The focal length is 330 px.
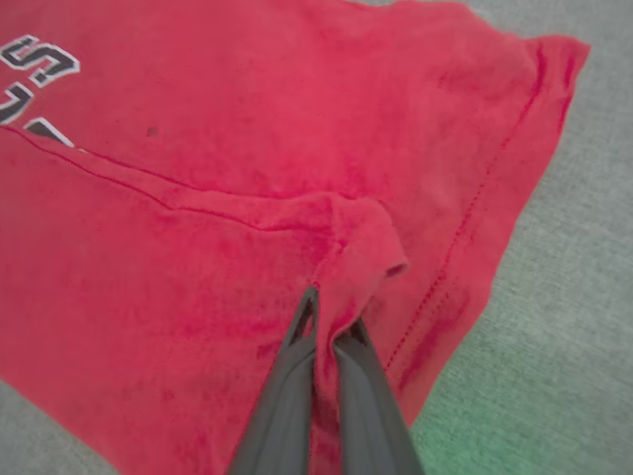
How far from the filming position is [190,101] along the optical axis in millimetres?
144

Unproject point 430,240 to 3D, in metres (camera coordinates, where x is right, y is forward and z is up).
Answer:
(0.039, 0.111, -0.001)

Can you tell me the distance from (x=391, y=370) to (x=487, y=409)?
0.034m

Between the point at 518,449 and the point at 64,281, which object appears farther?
the point at 64,281

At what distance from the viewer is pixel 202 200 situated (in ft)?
0.415

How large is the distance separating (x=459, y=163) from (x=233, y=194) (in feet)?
0.280

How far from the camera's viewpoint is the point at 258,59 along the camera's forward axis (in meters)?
0.145

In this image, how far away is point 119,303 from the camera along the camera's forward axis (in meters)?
0.122

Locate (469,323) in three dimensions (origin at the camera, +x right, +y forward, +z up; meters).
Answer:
(0.051, 0.107, -0.029)

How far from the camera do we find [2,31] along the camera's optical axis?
17.9 centimetres

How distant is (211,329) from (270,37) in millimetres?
130

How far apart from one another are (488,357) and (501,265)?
0.032 meters

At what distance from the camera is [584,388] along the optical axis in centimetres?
10.1

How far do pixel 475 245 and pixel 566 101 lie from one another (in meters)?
0.070

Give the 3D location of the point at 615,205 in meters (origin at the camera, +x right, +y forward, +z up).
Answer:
(0.111, 0.117, 0.012)

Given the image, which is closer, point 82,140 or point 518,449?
point 518,449

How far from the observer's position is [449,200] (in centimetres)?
11.5

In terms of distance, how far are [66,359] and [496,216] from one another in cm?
16.6

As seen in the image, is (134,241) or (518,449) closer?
(518,449)

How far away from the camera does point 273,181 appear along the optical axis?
128mm

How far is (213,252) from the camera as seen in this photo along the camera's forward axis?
12.0cm
